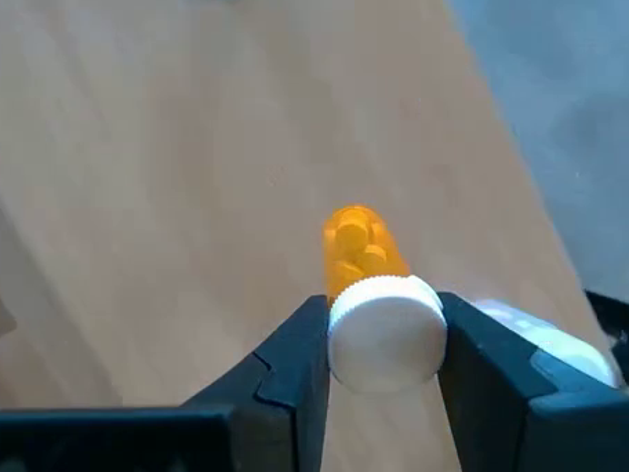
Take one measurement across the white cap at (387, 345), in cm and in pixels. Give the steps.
Actual span ≈ 2.5 cm
Endpoints: (387, 276), (387, 392)
Apparent span = 392 - 276 = 116 px
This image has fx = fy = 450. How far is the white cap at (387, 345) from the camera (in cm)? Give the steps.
Depth = focal length · actual span / apparent span = 450 · 2.5 / 116 = 9.7 cm
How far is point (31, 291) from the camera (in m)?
0.307
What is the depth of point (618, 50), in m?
1.192
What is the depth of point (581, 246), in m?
1.208
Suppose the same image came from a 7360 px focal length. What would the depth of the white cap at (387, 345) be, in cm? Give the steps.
Depth = focal length · actual span / apparent span = 7360 · 2.5 / 116 = 158.6 cm
